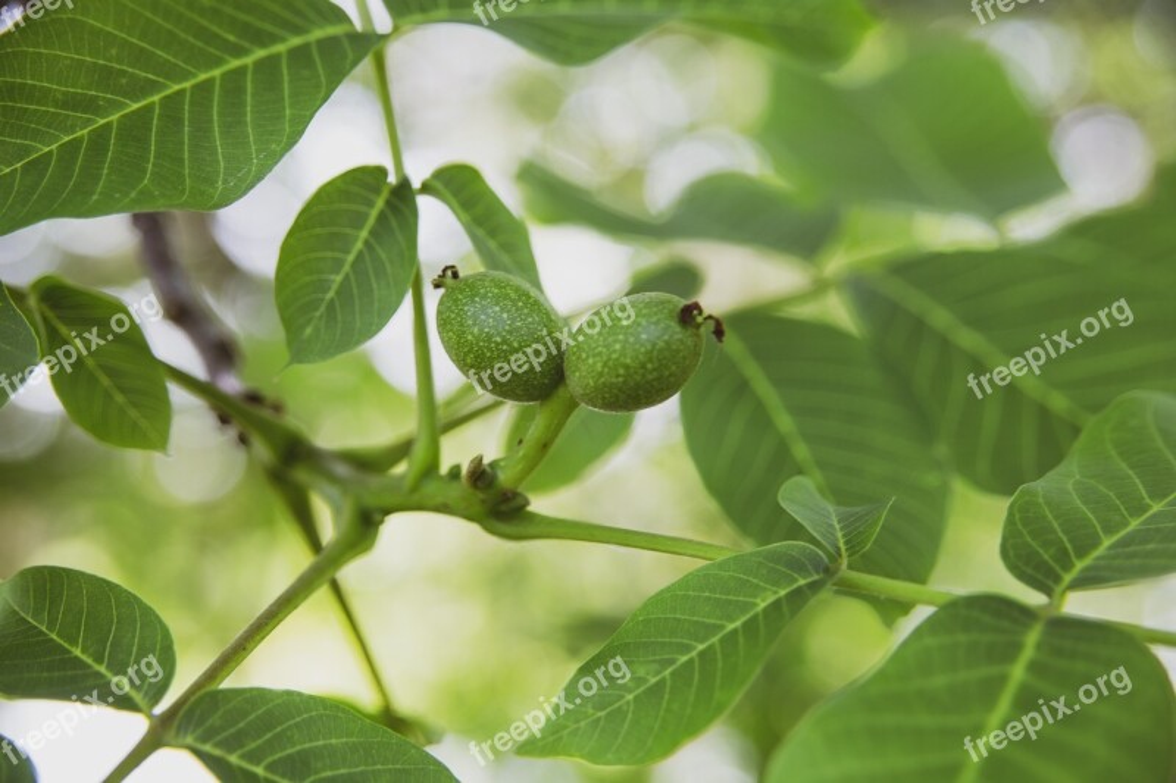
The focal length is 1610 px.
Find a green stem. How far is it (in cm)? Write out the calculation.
Location: (600, 535)
Edge pixels: (479, 520), (738, 553)
Span in the image = sqrt((738 - 479)**2 + (553 - 520)**2) = 261 px
Real span ~ 4.0 cm
Distance = focal length * real span / span in the image = 1610 * 4.0 / 261 = 24.7 cm
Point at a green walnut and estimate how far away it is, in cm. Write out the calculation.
Location: (637, 351)
Edge pixels: (568, 387), (713, 316)
Span in the image = sqrt((713 - 568)**2 + (387 - 316)**2) = 161 px
Real span ~ 2.4 cm
Distance = focal length * real span / span in the image = 1610 * 2.4 / 161 = 24.0 cm
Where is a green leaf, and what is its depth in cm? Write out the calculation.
Location: (690, 213)
Edge pixels: (528, 199), (834, 225)
Span in the image = sqrt((834 - 528)**2 + (225 - 199)**2) = 307 px
Real span ~ 7.0 cm
Distance = focal length * real span / span in the image = 1610 * 7.0 / 307 = 36.7 cm
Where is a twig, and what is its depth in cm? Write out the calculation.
Location: (187, 304)
Edge pixels: (137, 213), (237, 394)
Span in the image = sqrt((237 - 137)**2 + (394 - 213)**2) = 207 px
Real span ~ 4.5 cm
Distance = focal length * real span / span in the image = 1610 * 4.5 / 207 = 35.0 cm
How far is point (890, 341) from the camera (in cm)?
32.0
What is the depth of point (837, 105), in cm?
42.6
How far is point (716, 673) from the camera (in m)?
0.22
